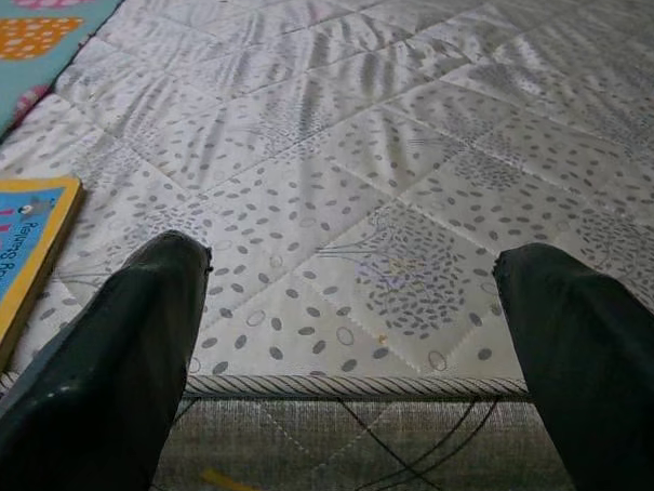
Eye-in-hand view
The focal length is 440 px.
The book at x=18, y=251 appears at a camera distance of 26 cm.
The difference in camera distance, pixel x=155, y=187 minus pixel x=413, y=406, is 10 cm.
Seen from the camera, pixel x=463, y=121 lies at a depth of 39 cm.
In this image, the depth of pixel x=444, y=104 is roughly 41 cm.
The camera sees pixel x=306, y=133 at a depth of 37 cm.
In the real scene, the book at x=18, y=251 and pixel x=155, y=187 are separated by 9 cm, point to point.
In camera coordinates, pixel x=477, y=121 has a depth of 39 cm.
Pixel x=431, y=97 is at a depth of 42 cm.
